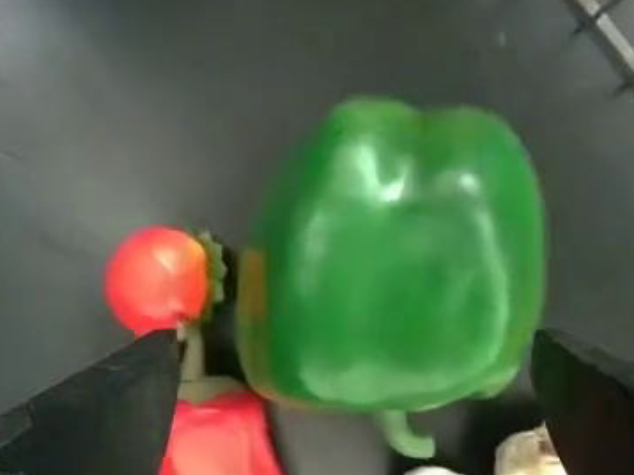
(1) If the arm picks up the small red tomato at (160, 263) and sets it down on the green pepper at (392, 291), is its sideways motion in the image rightward?
Solution: yes
(2) To line the small red tomato at (160, 263) up vertically with the green pepper at (392, 291) in the picture, must the small red tomato at (160, 263) slide to the right?
Solution: yes
